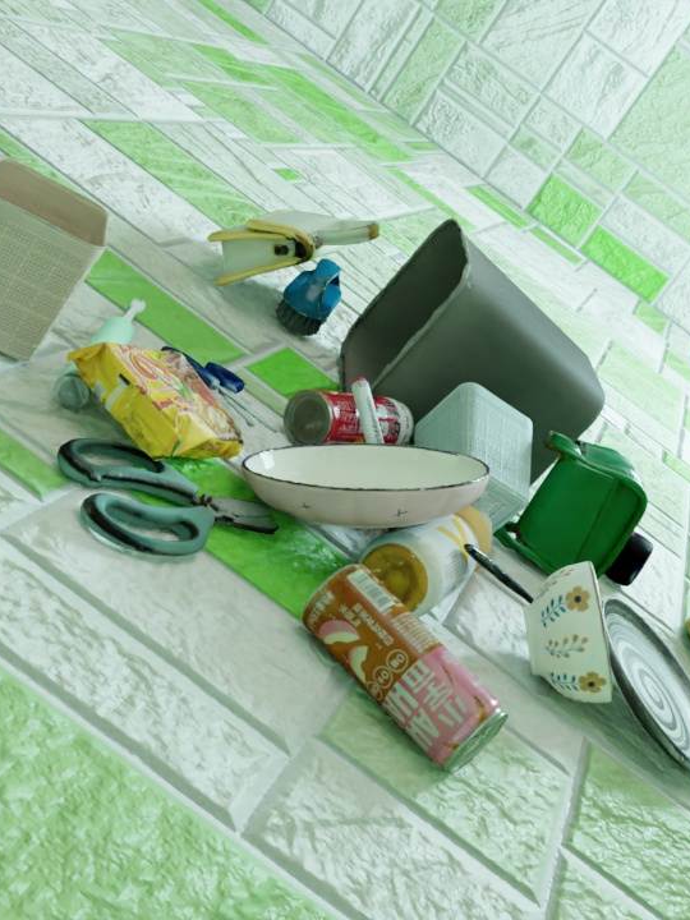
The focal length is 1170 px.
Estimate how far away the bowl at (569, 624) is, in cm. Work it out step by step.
Opposite edges: (569, 565), (590, 703)
True size across the view ≈ 11.3 cm
Size in pixels = √((590 − 569)² + (703 − 565)²) = 140 px
Distance = focal length × true size / size in pixels = 1170 × 11.3 / 140 = 94.4 cm
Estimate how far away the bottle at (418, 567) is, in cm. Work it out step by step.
Opposite edges: (392, 594), (478, 509)
True size across the view ≈ 9.7 cm
Size in pixels = √((478 − 392)² + (594 − 509)²) = 121 px
Distance = focal length × true size / size in pixels = 1170 × 9.7 / 121 = 93.8 cm
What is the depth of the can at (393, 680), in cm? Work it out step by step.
Opposite edges: (323, 581), (483, 747)
True size across the view ≈ 15.3 cm
Size in pixels = √((483 − 323)² + (747 − 581)²) = 231 px
Distance = focal length × true size / size in pixels = 1170 × 15.3 / 231 = 77.5 cm
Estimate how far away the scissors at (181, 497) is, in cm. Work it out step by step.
Opposite edges: (67, 441), (271, 533)
True size across the view ≈ 15.7 cm
Size in pixels = √((271 − 67)² + (533 − 441)²) = 224 px
Distance = focal length × true size / size in pixels = 1170 × 15.7 / 224 = 82.0 cm
